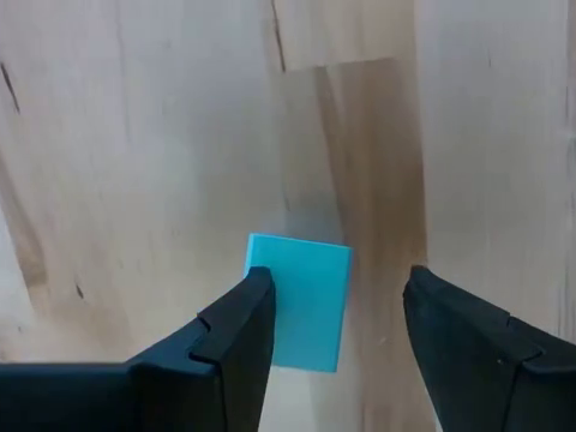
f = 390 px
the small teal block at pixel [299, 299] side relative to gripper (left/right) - Left.
